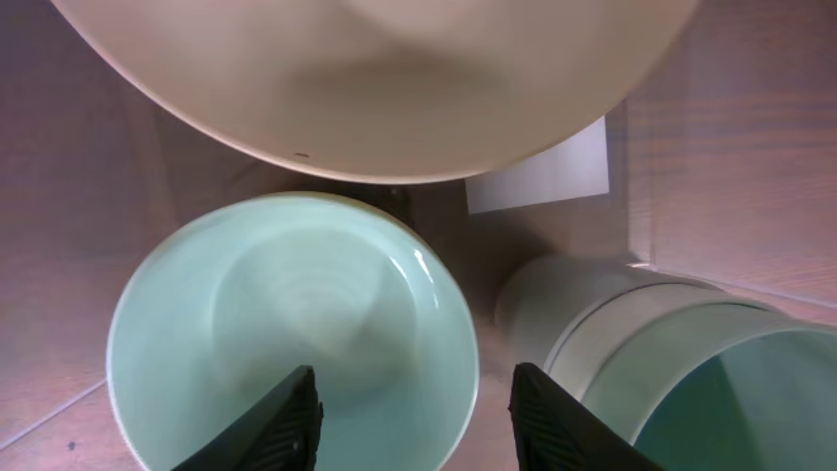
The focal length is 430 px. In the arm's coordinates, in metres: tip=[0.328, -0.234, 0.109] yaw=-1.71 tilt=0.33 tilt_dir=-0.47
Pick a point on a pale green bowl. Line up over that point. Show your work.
Pale green bowl: at (294, 281)
Going straight down, the gripper lands at: (392, 274)
Gap right in the image ≈ -0.046 m
Gap up in the image ≈ -0.003 m
Image right, in the arm's axes = (cos(yaw), sin(yaw)) = (cos(-1.71), sin(-1.71)) = (-0.139, -0.990)
Image up, in the arm's axes = (-sin(yaw), cos(yaw)) = (0.990, -0.139)
Move = gap right × image right + gap up × image up = -0.046 × (-0.139, -0.990) + (-0.003) × (0.990, -0.139) = (0.003, 0.046) m
Goal = tip + move = (0.328, -0.234) + (0.003, 0.046) = (0.331, -0.188) m
Distance to move = √(0.003² + 0.046²) = 0.046 m
Lined up already (within 0.02 m)? 0.046 ≥ 0.02, so no
